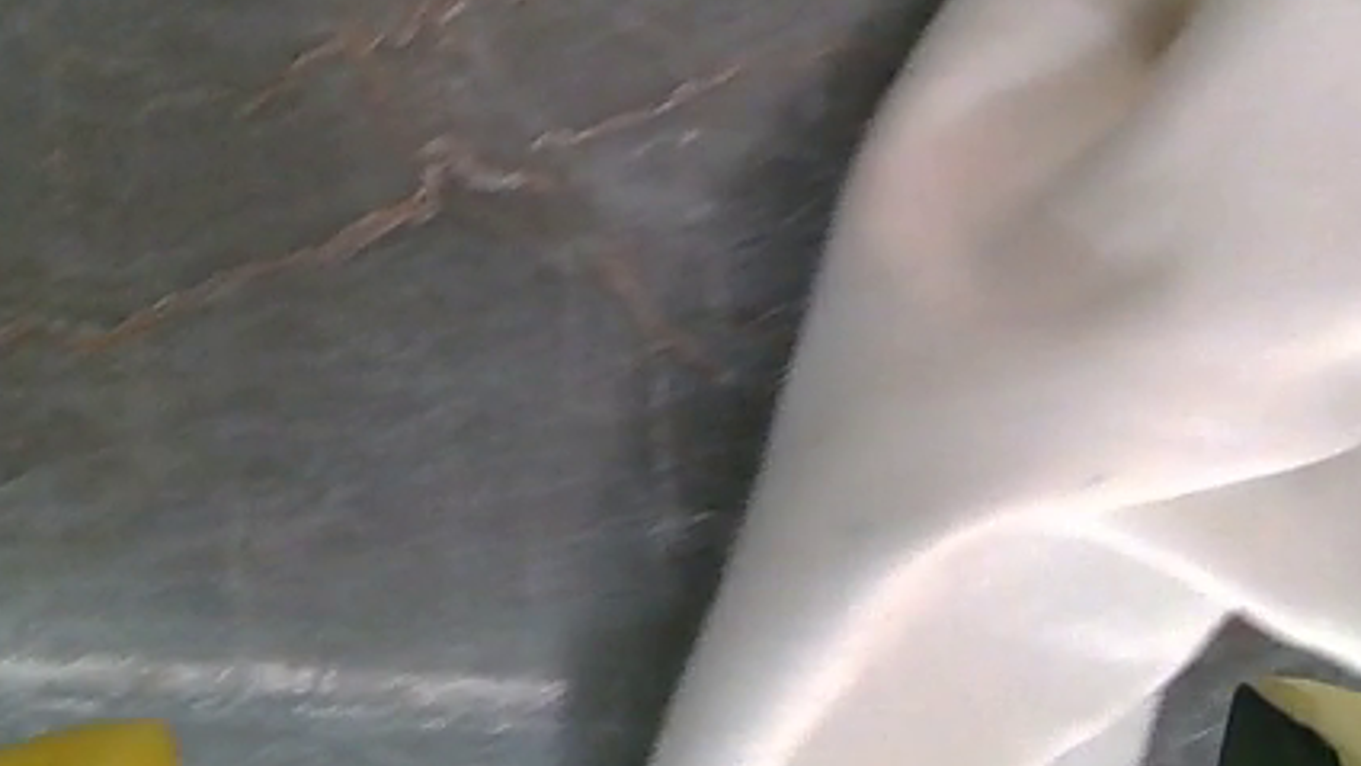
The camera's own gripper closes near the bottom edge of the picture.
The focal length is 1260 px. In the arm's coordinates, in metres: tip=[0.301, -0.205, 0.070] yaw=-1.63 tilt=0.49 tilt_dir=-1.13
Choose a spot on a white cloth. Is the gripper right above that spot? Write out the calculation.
White cloth: pixel (1266, 283)
Spot straight below the gripper: (485, 484)
Gap right in the picture ≈ 0.083 m
Gap up in the picture ≈ 0.022 m
Picture right, in the arm's axes = (cos(yaw), sin(yaw)) = (cos(-1.63), sin(-1.63)) = (-0.059, -0.998)
Picture up, in the arm's axes = (-sin(yaw), cos(yaw)) = (0.998, -0.059)
Move = gap right · picture right + gap up · picture up = 0.083 · (-0.059, -0.998) + 0.022 · (0.998, -0.059) = (0.017, -0.084) m
Goal = tip + move = (0.301, -0.205) + (0.017, -0.084) = (0.318, -0.289) m
Length of the move = √(0.017² + (-0.084)²) = 0.086 m
Lined up (within 0.02 m)? 0.086 ≥ 0.02, so no
